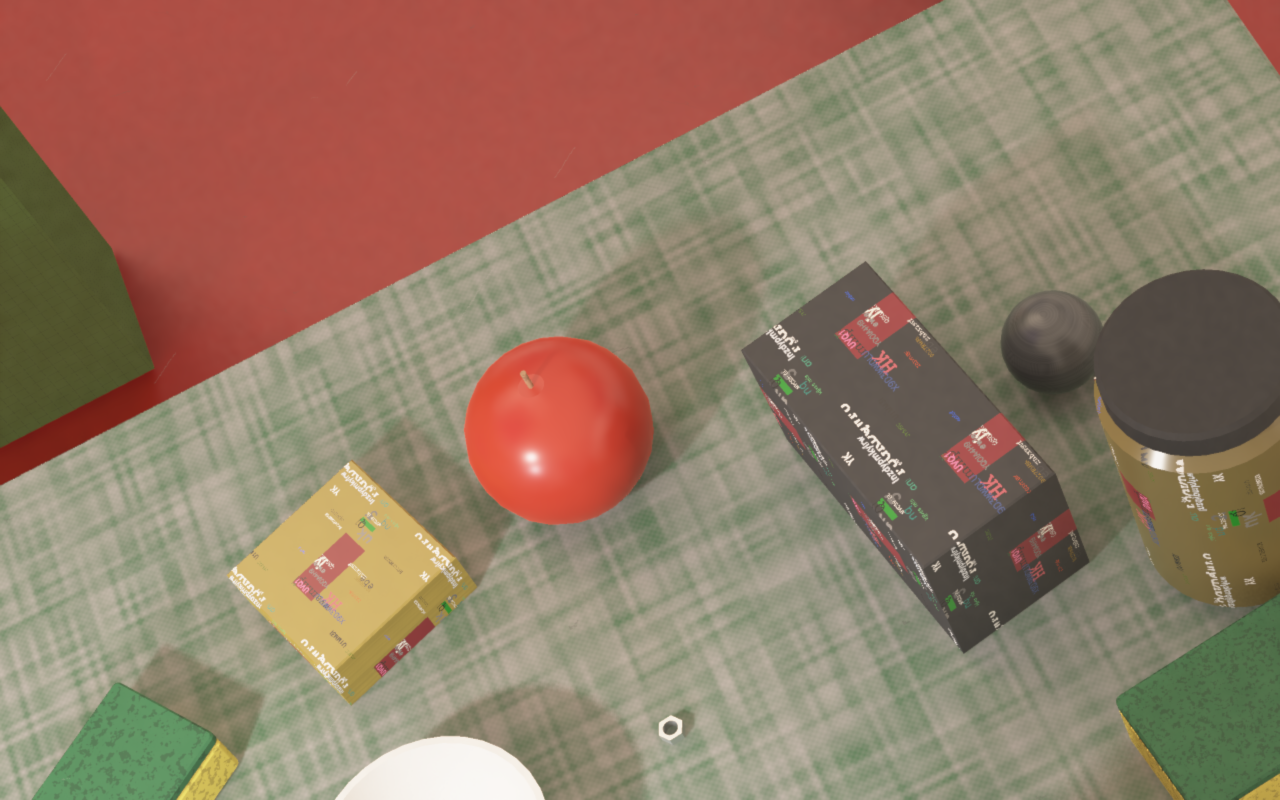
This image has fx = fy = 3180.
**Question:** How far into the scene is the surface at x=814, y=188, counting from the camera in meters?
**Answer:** 1.41m

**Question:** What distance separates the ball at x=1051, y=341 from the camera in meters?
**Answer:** 1.29m

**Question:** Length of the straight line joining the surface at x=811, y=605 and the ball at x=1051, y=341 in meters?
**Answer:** 0.15m

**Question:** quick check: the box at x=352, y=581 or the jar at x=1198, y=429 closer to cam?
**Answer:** the jar

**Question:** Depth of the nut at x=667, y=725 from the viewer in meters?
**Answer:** 1.29m

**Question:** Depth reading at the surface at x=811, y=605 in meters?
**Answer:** 1.30m

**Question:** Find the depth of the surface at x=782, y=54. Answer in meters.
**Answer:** 2.44m

